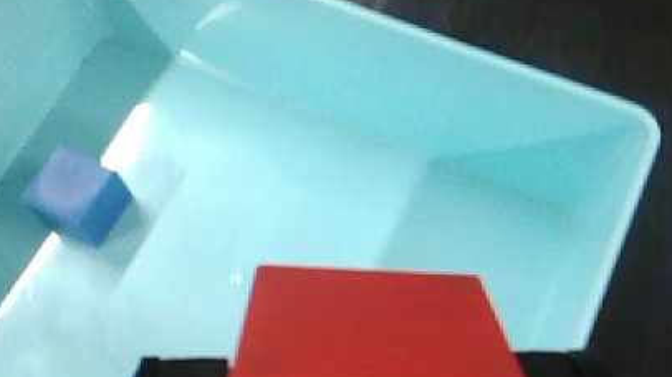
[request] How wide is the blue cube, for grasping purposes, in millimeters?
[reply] About 44 millimeters.
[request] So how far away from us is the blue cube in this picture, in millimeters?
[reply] Estimated at 401 millimeters.
